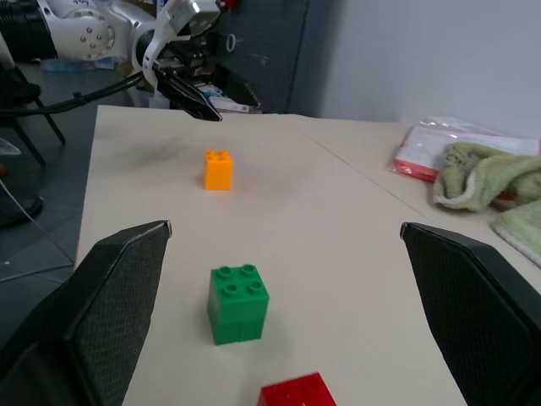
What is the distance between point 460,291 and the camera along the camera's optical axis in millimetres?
72

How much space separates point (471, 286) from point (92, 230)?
29.5 cm

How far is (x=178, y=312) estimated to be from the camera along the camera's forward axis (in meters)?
0.23

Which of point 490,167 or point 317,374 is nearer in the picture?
point 317,374

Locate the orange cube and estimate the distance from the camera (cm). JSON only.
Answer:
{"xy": [219, 169], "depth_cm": 37.8}

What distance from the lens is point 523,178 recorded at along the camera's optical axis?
1.511 ft

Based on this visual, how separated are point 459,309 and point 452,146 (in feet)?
1.76

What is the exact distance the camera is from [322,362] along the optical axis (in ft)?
0.69

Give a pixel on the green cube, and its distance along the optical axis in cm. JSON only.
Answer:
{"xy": [238, 304], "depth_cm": 19.5}

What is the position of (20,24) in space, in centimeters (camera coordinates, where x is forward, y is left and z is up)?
(30.0, 22.4, 16.2)

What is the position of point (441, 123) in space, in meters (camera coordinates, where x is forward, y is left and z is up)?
(0.748, -0.395, 0.178)

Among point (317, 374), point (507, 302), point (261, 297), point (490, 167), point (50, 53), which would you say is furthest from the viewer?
point (490, 167)

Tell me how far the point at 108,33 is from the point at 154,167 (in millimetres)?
154

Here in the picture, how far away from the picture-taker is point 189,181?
0.40m

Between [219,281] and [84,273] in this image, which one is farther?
[219,281]

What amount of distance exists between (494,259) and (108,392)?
8.0 centimetres

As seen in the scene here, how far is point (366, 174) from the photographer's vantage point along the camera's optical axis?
52.7cm

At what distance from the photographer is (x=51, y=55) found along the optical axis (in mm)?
328

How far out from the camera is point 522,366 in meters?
0.06
